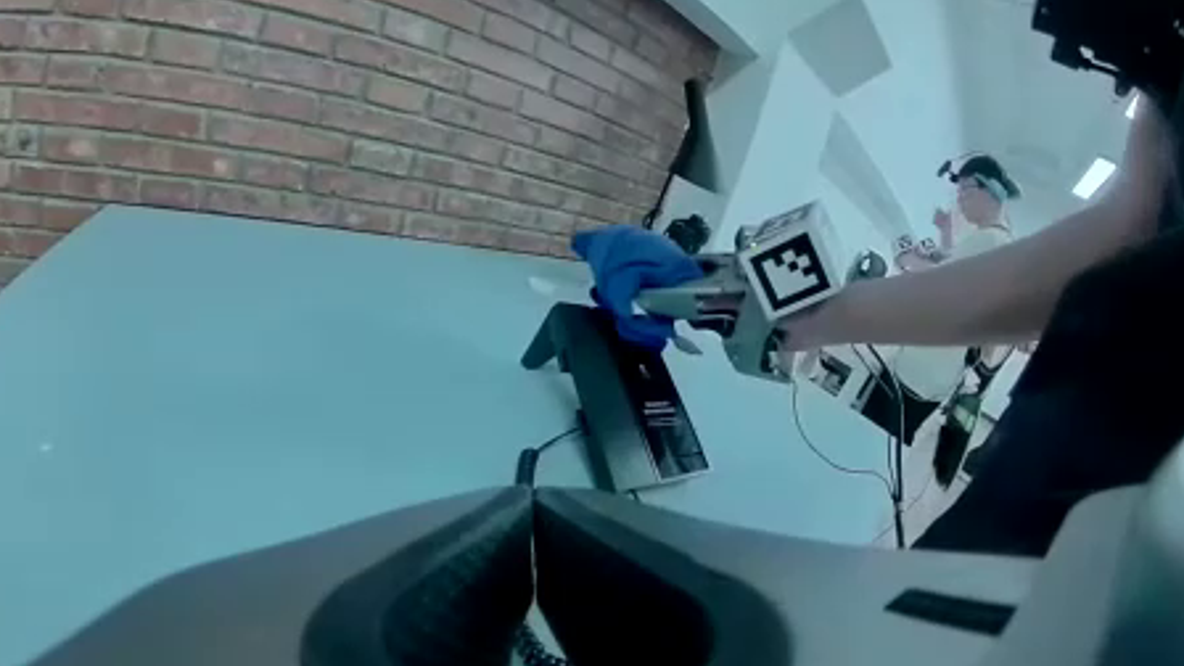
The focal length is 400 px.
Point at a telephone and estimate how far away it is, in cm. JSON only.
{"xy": [638, 403], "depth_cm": 36.4}
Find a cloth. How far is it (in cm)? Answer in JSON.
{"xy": [627, 270], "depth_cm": 36.8}
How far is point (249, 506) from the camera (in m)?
0.199
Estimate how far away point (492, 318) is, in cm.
55.7
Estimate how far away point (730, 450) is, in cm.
43.2
